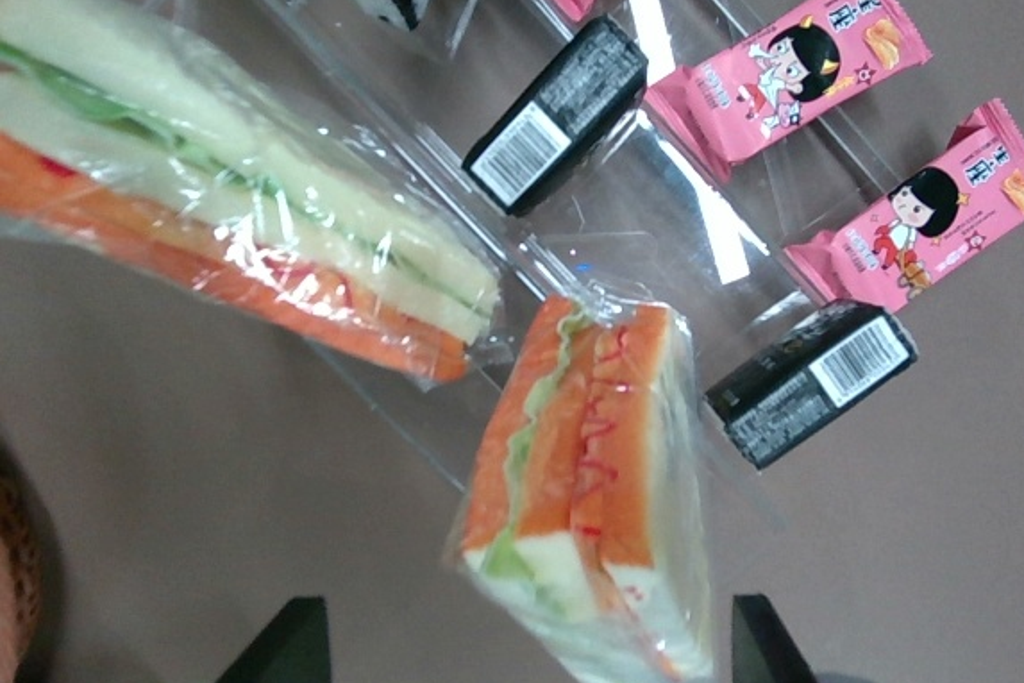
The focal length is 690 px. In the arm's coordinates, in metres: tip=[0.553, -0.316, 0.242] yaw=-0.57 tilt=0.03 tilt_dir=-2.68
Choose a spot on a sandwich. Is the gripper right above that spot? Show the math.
Sandwich: at (581, 492)
Where the gripper would land: (536, 602)
Error right in the picture ≈ 0.010 m
Error up in the picture ≈ 0.025 m
Picture right, in the arm's axes = (cos(yaw), sin(yaw)) = (cos(-0.57), sin(-0.57)) = (0.842, -0.540)
Picture up, in the arm's axes = (-sin(yaw), cos(yaw)) = (0.540, 0.842)
Move = error right × picture right + error up × picture up = 0.010 × (0.842, -0.540) + 0.025 × (0.540, 0.842) = (0.022, 0.016) m
New position = tip + move = (0.553, -0.316) + (0.022, 0.016) = (0.575, -0.300) m
Length of the move = √(0.022² + 0.016²) = 0.027 m
Lined up (within 0.02 m)? 0.027 ≥ 0.02, so no
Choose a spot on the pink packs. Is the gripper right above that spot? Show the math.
Pink packs: at (812, 70)
Where the gripper would land: (536, 602)
Error right in the picture ≈ 0.114 m
Error up in the picture ≈ 0.159 m
Picture right, in the arm's axes = (cos(yaw), sin(yaw)) = (cos(-0.57), sin(-0.57)) = (0.842, -0.540)
Picture up, in the arm's axes = (-sin(yaw), cos(yaw)) = (0.540, 0.842)
Move = error right × picture right + error up × picture up = 0.114 × (0.842, -0.540) + 0.159 × (0.540, 0.842) = (0.182, 0.072) m
New position = tip + move = (0.553, -0.316) + (0.182, 0.072) = (0.735, -0.244) m
Length of the move = √(0.182² + 0.072²) = 0.196 m
Lined up (within 0.02 m)? 0.196 ≥ 0.02, so no
